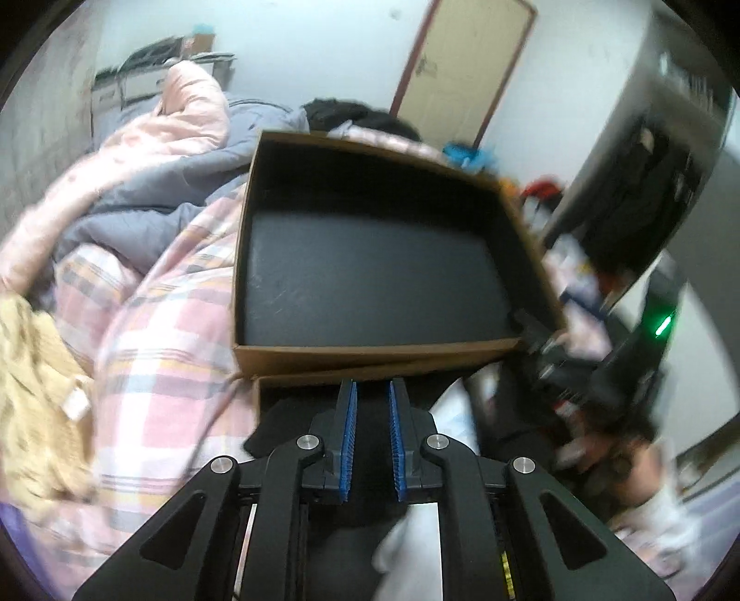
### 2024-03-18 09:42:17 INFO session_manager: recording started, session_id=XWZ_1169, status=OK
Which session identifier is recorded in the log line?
The recorded session identifier is XWZ_1169.

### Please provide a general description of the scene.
The photo shows a cluttered bedroom in which an open box rests on or beside a bed with rumpled bedding. The jaws of a gripper extend into the foreground, and another dark device with a green light is visible on the right. A door, pale walls and shelving with hanging dark items appear in the background.

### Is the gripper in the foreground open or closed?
It is partly open.

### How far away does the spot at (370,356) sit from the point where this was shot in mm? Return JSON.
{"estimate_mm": 185}

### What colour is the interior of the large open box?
Black.

